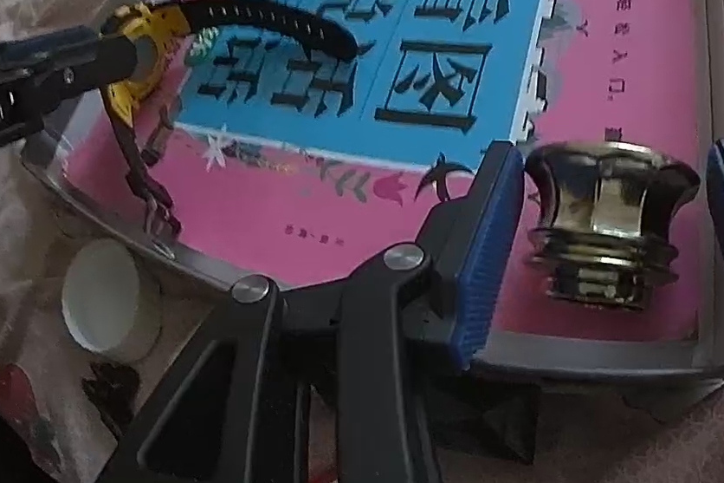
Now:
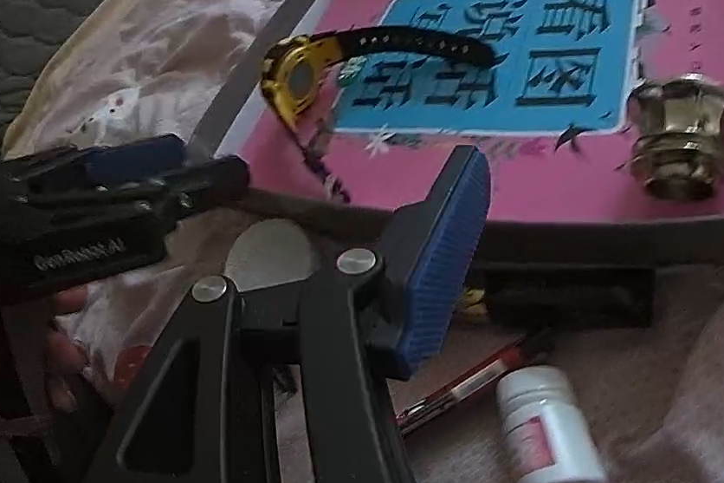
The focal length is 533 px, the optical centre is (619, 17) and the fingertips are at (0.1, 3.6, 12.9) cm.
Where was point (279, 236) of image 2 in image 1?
[113, 265]
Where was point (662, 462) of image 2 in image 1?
out of view
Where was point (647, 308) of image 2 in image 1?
[529, 436]
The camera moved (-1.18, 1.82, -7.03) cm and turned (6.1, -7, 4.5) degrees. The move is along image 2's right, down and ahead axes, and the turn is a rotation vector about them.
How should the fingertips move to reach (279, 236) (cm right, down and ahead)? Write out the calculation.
Match in image 1: (113, 265)
Lens distortion: too large to triangulate
Depth ≈ 19.5 cm
Right of the camera ≈ -15.8 cm
Down from the camera ≈ 10.1 cm
From the fingertips = (right, down, depth) - fingertips = (-15.8, 10.1, 19.5) - (0.1, 3.6, 12.9) = (-15.9, 6.5, 6.6) cm
Would the fingertips close on that exact spot? no
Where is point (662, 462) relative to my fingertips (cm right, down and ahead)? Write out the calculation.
Match in image 1: out of view, so can't triangulate
Depth ≈ 12.2 cm
Right of the camera ≈ 1.4 cm
Down from the camera ≈ 13.8 cm
From the fingertips = (right, down, depth) - fingertips = (1.4, 13.8, 12.2) - (0.1, 3.6, 12.9) = (1.3, 10.2, -0.7) cm
Would the fingertips close on that exact spot? no
